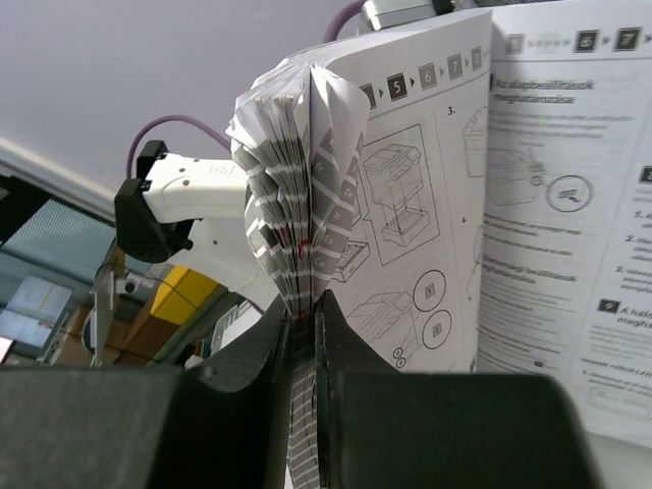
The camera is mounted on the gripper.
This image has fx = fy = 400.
the spot at column 21, row 335 or the spot at column 235, row 331 nearer to camera
Answer: the spot at column 235, row 331
Identify whichever of the spot at column 263, row 412 and the spot at column 58, row 21 lies farther from the camera.
Answer: Farther: the spot at column 58, row 21
Between the spot at column 58, row 21 and the spot at column 75, row 238, what's the distance, in centimetres? A rough figure will do.
Answer: Around 265 cm.
In terms of depth, which comes first from the camera: the spot at column 75, row 238 or the spot at column 277, row 215?
Answer: The spot at column 277, row 215 is nearer.
